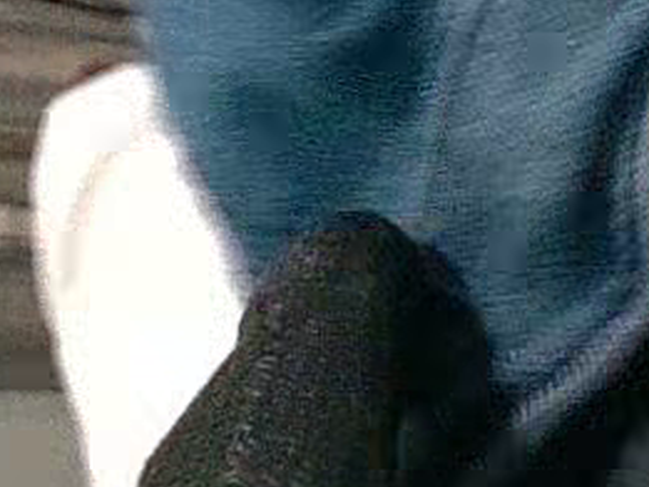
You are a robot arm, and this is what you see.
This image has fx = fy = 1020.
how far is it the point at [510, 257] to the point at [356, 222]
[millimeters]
They're about 15 mm apart.
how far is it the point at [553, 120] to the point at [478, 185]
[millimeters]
They're about 10 mm apart.
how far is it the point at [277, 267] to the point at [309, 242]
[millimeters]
They're about 4 mm apart.
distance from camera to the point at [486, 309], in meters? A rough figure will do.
Looks like 0.10 m.
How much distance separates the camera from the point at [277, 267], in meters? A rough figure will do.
Estimated at 0.09 m.
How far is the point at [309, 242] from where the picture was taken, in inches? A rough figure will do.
4 in or so.
